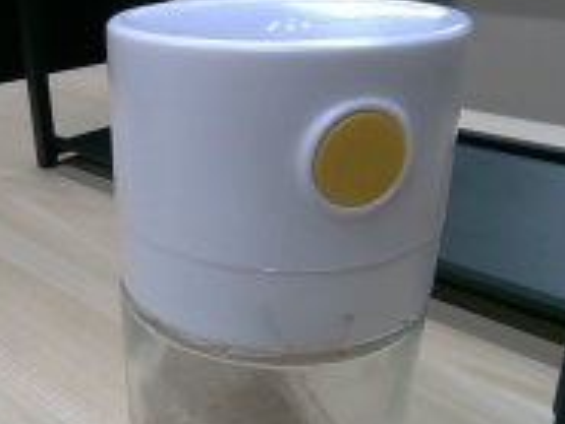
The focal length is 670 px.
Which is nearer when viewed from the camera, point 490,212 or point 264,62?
point 264,62

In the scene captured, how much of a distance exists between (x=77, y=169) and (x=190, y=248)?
0.335 meters

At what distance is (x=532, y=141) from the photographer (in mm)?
470

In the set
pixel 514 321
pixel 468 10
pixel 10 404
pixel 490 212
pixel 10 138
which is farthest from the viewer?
pixel 468 10

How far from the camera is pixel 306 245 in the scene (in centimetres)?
10.6

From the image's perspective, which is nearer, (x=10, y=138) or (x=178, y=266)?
(x=178, y=266)

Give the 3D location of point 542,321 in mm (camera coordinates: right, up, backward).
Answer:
(102, -44, -285)

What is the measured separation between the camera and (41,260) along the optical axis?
0.308 metres

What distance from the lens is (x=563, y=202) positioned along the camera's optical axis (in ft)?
1.243

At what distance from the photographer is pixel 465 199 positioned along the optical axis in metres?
0.381

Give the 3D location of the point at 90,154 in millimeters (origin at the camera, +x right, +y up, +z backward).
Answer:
(-121, 37, -407)

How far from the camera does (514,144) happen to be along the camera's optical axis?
460 mm

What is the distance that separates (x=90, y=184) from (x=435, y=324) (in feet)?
0.727

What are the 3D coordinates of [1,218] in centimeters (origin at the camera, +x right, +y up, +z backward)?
(-15.6, -0.3, -35.0)

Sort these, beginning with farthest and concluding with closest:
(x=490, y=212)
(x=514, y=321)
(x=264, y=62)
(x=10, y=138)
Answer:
(x=10, y=138) > (x=490, y=212) > (x=514, y=321) > (x=264, y=62)

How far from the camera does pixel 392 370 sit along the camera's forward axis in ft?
0.414

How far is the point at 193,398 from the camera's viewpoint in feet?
0.403

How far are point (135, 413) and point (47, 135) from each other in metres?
0.317

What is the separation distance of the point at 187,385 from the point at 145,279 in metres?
0.022

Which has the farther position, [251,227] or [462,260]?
[462,260]

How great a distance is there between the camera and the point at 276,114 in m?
0.097

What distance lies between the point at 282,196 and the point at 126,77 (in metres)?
0.032

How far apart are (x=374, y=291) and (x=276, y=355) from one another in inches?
0.77
